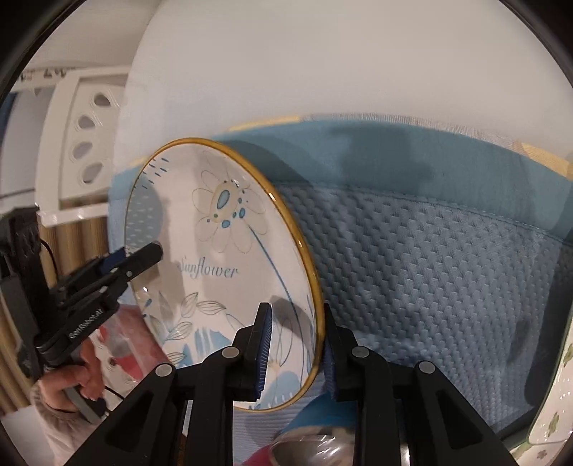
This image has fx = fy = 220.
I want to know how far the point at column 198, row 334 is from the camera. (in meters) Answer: 0.167 metres
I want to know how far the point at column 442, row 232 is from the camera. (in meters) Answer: 0.084 metres
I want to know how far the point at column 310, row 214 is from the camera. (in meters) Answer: 0.117 metres
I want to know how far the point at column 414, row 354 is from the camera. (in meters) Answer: 0.100 metres
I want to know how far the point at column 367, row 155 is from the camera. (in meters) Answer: 0.096 metres
